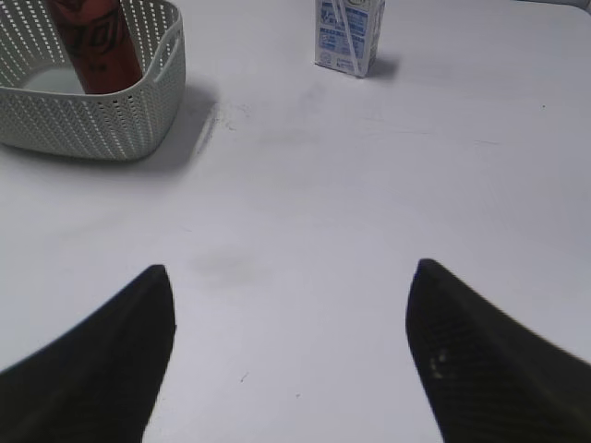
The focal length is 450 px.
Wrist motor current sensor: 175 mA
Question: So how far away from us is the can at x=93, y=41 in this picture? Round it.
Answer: 36 cm

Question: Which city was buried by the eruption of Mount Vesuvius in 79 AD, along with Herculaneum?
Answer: Pompeii

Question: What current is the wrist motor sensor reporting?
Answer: 175 mA

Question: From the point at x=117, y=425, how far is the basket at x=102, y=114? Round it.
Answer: 31 cm

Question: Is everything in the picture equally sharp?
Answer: No, the dark gripper fingers in front are blurry while the table behind them is clearer.

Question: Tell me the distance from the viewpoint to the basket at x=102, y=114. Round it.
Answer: 35 cm

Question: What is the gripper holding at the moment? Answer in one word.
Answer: Nothing

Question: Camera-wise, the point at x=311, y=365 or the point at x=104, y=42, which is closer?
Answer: The point at x=311, y=365

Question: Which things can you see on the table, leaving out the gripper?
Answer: A basket, a dark red cylinder, a blue-and-white box

